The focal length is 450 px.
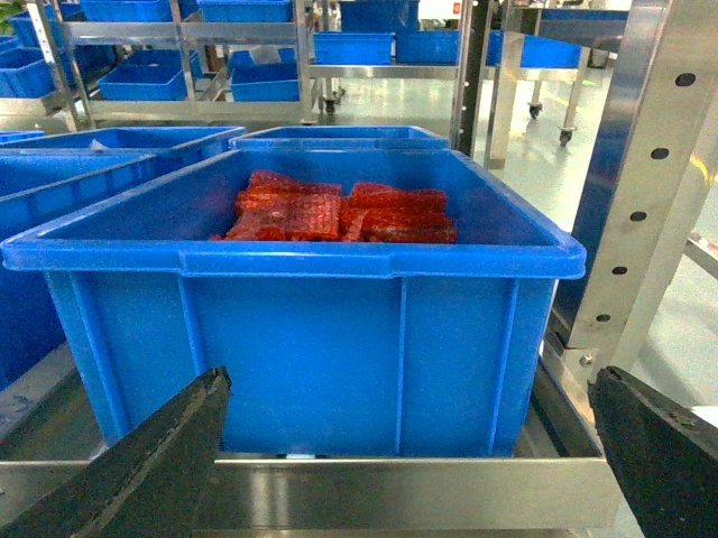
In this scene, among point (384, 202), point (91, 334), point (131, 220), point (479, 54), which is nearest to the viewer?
point (91, 334)

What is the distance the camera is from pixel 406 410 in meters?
0.315

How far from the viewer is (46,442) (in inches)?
13.86

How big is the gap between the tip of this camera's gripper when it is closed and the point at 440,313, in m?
0.180

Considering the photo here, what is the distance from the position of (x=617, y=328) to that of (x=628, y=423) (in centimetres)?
36.0

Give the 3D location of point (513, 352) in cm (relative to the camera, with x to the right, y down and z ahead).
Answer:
(9.4, 4.8, 29.1)

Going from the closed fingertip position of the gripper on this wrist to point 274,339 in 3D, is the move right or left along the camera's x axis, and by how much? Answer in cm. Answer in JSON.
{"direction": "left", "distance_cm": 6.9}

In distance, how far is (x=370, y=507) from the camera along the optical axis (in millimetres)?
326

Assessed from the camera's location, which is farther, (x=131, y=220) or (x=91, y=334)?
(x=131, y=220)

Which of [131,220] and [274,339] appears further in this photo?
[131,220]

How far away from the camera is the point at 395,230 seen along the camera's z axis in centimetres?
59.5

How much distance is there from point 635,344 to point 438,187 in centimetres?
36.5

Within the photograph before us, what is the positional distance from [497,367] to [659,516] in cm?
21.7

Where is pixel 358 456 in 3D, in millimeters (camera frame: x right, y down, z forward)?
(-7, 133, 336)

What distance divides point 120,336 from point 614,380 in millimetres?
296

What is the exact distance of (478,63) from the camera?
89.1cm

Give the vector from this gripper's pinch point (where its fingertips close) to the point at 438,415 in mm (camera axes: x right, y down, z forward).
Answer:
(41, 73, 214)

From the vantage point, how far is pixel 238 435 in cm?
33.3

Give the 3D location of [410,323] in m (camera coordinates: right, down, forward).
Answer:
(0.027, 0.028, 0.282)

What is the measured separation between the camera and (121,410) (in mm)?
322

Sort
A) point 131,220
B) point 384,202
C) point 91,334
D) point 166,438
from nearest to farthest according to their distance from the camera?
point 166,438 → point 91,334 → point 131,220 → point 384,202

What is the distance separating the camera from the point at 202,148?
846mm

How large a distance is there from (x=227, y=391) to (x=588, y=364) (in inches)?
15.85

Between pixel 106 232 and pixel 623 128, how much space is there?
38.8 centimetres

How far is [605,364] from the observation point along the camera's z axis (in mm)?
424

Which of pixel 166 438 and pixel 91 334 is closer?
pixel 166 438

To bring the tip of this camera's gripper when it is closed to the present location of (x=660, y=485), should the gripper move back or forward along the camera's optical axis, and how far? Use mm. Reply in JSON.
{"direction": "back", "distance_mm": 20}
